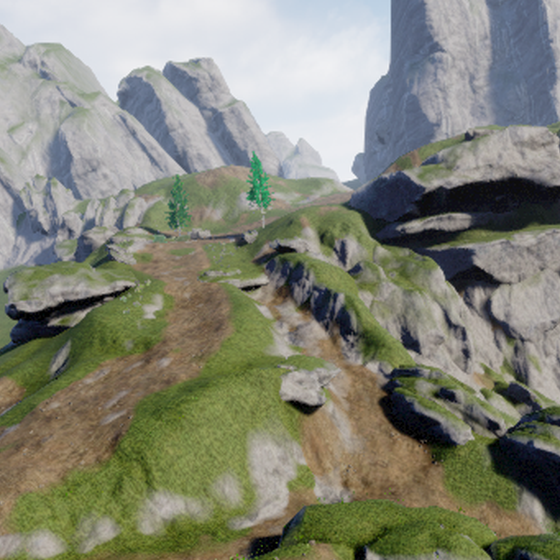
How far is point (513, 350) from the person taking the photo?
64.2m

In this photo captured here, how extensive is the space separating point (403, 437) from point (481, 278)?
36339 mm

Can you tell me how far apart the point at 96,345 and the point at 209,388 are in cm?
1648

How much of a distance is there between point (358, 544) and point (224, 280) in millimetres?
37944

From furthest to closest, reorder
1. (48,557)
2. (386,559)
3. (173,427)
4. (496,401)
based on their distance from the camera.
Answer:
(496,401) → (173,427) → (48,557) → (386,559)

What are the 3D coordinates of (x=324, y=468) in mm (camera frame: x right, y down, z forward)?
(2999, 12999, 34645)

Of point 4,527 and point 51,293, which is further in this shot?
point 51,293

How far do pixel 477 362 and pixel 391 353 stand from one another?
21354 mm

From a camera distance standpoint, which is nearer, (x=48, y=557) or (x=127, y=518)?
(x=48, y=557)

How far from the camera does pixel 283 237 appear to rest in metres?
70.4

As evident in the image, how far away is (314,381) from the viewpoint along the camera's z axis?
35.8 m

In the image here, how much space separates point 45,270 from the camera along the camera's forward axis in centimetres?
5845

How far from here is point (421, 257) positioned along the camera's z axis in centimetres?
6511

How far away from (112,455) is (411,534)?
18.0m

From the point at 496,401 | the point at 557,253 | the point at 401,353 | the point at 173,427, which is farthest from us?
the point at 557,253

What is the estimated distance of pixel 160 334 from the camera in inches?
1792

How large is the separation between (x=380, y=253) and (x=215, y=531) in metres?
46.0

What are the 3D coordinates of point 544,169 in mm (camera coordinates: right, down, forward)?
(31946, -12824, 67035)

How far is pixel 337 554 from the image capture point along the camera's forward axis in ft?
71.8

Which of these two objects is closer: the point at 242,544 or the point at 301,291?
the point at 242,544

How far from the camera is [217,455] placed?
31172 mm

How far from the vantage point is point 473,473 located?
33.7 m

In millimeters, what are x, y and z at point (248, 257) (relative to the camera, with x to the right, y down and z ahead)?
(-4201, -2615, 69708)
